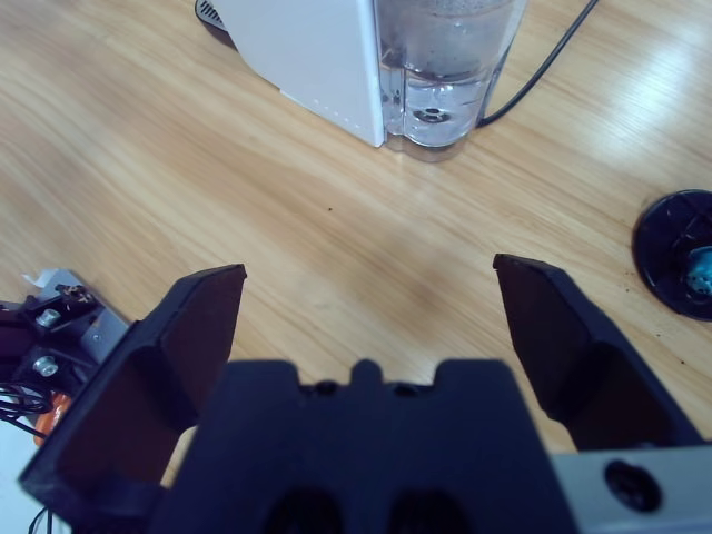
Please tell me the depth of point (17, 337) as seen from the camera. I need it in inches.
10.1 inches
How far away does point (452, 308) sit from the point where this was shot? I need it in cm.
28.1 centimetres
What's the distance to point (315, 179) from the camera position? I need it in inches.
12.5 inches
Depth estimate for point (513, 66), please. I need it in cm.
31.9 centimetres
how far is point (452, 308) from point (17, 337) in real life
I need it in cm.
35.4 centimetres
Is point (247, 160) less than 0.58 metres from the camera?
yes
